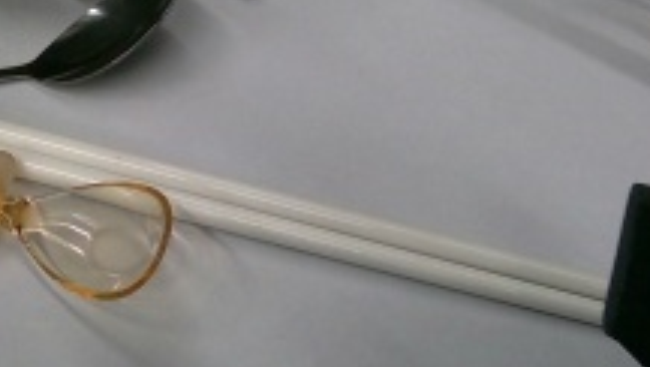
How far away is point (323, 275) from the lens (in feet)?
0.475

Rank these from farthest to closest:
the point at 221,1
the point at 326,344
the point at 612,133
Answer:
the point at 221,1 > the point at 612,133 > the point at 326,344

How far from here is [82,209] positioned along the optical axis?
15.1 centimetres

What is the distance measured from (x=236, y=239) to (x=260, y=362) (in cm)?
2.9

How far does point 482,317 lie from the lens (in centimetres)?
13.9

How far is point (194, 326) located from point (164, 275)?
0.014m

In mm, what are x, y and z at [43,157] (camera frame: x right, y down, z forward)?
(-70, -6, 156)

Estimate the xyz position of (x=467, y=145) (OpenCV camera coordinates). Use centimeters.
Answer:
(3.3, -0.9, 16.4)

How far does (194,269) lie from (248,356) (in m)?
0.024

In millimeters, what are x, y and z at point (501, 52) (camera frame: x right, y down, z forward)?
(46, -35, 182)

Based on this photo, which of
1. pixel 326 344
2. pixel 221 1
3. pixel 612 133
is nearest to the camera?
pixel 326 344

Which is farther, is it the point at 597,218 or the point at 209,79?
the point at 209,79

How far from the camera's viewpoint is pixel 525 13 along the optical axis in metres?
0.190

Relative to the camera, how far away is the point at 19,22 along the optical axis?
7.61 inches

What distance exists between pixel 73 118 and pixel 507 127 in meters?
0.112

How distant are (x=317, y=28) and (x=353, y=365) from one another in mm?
98

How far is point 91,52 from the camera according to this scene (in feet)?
0.563

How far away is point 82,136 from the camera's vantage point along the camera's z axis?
166mm

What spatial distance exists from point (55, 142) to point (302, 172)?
6.2 cm

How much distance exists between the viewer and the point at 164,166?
0.155m

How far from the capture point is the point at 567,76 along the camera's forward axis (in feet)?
0.581

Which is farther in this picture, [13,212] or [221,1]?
[221,1]

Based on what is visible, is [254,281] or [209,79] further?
[209,79]
